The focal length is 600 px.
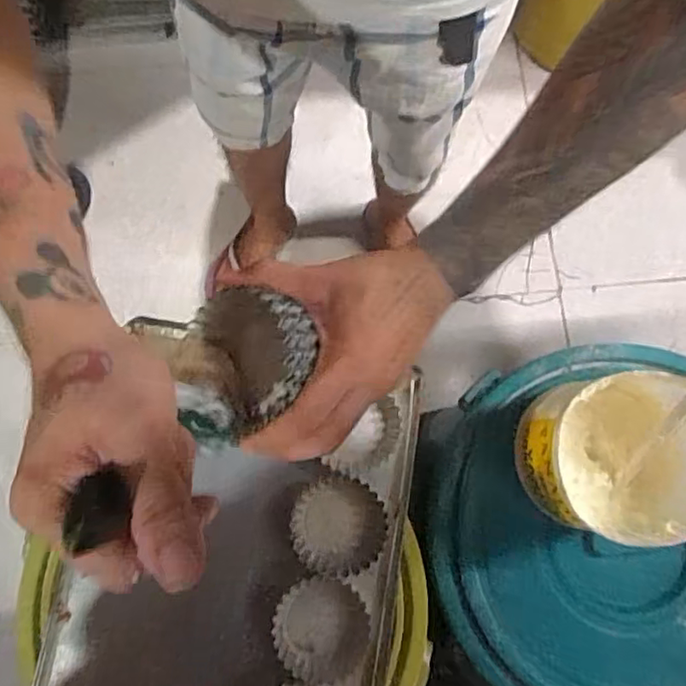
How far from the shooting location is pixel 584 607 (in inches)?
26.19

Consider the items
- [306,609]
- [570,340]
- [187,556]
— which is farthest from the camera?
[570,340]

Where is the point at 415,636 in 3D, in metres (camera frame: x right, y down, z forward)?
(0.077, 0.316, 0.649)

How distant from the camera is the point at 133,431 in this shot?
0.768 ft

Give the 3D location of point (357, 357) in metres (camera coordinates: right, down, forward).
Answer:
(0.009, 0.008, 0.365)

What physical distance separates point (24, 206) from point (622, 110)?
307 mm

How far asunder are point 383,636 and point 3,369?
954 millimetres

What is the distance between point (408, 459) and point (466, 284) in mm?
322

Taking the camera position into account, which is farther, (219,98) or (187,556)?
(219,98)

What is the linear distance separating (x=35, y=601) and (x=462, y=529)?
18.45 inches

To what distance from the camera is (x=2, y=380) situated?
46.24 inches

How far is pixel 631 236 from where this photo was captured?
1.34 metres

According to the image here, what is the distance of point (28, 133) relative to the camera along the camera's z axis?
289 mm

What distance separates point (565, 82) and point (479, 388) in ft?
1.42

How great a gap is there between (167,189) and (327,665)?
38.81 inches

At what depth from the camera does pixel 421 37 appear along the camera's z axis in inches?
24.26

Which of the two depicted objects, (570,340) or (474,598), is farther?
(570,340)

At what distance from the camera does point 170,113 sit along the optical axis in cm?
127.3

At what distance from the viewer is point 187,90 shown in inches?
50.52

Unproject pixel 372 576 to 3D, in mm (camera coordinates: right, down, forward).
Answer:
(29, 236, 608)

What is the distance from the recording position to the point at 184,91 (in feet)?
4.22

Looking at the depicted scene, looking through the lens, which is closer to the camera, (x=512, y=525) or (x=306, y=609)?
(x=306, y=609)

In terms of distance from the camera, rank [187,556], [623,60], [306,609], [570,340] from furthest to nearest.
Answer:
[570,340] → [306,609] → [623,60] → [187,556]
